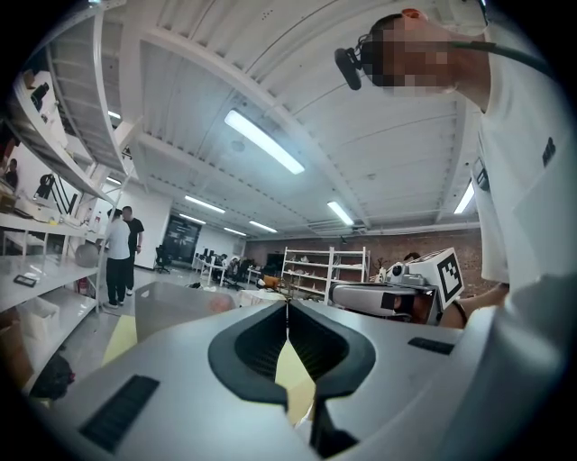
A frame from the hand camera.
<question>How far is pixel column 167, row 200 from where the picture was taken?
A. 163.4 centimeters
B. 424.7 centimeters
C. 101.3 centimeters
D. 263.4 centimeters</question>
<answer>B</answer>
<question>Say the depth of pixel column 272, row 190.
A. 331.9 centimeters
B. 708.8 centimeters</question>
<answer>A</answer>
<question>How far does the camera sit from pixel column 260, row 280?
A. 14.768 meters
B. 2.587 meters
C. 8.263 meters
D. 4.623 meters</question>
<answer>D</answer>
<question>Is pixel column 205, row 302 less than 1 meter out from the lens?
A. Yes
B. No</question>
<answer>A</answer>
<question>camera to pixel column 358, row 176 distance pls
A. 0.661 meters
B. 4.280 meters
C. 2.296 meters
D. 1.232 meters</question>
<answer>C</answer>
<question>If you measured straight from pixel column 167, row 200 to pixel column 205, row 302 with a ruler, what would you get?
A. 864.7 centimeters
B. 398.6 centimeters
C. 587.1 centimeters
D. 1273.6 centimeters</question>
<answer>C</answer>
